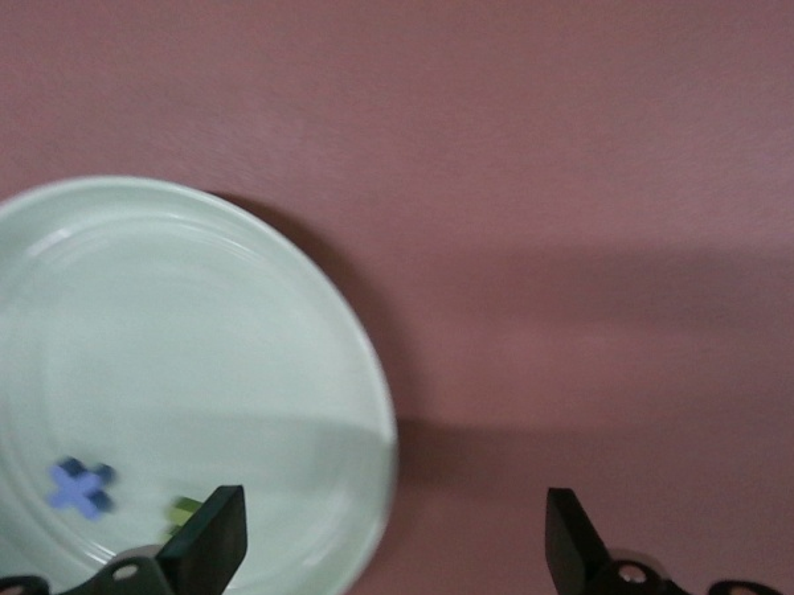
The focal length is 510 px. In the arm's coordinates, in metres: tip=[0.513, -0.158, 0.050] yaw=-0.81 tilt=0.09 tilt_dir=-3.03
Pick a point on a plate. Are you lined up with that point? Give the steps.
Plate: at (180, 351)
Where the gripper would land: (410, 447)
Error right in the image ≈ -0.095 m
Error up in the image ≈ 0.044 m
Image right, in the arm's axes = (cos(yaw), sin(yaw)) = (cos(-0.81), sin(-0.81)) = (0.689, -0.724)
Image up, in the arm's axes = (-sin(yaw), cos(yaw)) = (0.724, 0.689)
Move = error right * image right + error up * image up = -0.095 * (0.689, -0.724) + 0.044 * (0.724, 0.689) = (-0.034, 0.099) m
Target = tip + move = (0.513, -0.158) + (-0.034, 0.099) = (0.479, -0.059) m
Length of the move = sqrt((-0.034)^2 + 0.099^2) = 0.105 m
Lined up (within 0.02 m)? 0.105 >= 0.02, so no
